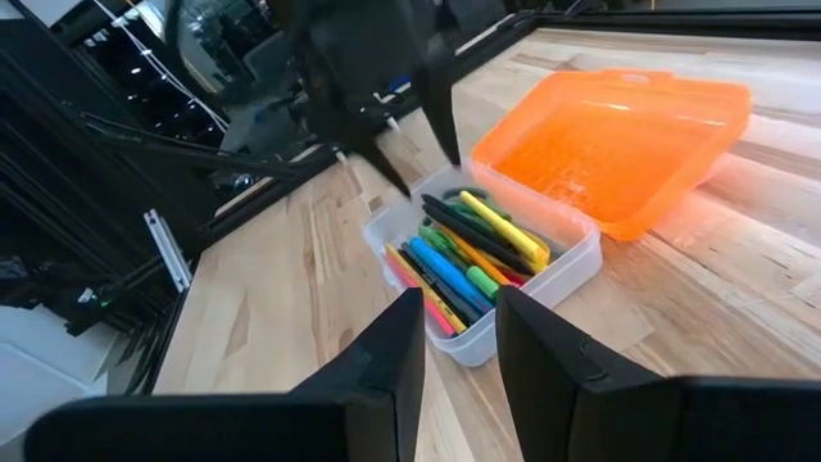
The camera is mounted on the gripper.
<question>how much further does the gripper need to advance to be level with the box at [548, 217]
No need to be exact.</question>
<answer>0.21 meters.</answer>
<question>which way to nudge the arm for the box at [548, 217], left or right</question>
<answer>Right.</answer>
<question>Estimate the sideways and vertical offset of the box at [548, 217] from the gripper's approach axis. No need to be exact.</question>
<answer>0.09 meters to the right / 0.05 meters down.</answer>
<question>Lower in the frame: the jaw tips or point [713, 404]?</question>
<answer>Point [713, 404].</answer>
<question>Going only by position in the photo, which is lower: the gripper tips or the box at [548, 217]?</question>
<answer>The gripper tips.</answer>
